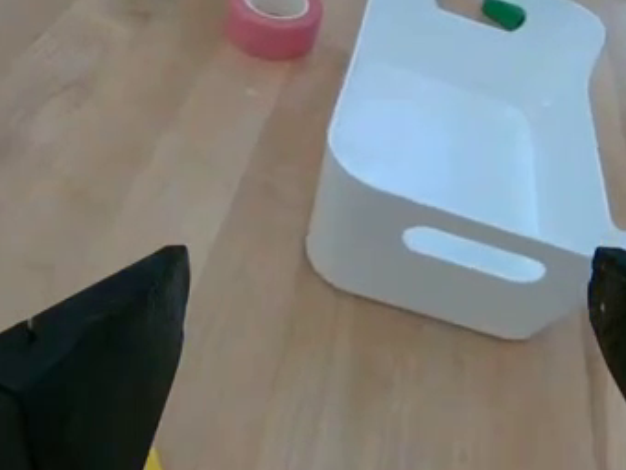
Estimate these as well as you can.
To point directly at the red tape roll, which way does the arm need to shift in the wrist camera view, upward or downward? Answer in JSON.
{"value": "up"}
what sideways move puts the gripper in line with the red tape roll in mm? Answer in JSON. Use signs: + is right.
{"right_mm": -46}
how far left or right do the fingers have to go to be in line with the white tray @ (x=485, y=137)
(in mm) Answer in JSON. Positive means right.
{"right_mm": 88}
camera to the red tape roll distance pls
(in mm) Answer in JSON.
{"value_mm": 395}
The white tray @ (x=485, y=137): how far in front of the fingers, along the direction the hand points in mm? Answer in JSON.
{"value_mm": 264}
